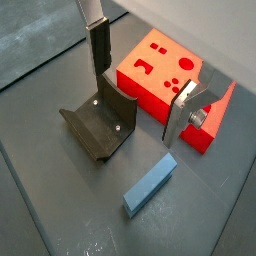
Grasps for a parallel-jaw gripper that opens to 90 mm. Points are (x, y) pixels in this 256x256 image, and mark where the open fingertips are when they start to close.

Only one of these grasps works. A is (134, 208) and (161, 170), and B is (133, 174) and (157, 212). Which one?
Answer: B

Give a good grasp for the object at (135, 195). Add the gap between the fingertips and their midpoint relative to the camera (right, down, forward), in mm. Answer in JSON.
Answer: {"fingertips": [[142, 174], [158, 200]], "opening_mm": 44, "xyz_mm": [44, 79, 278]}

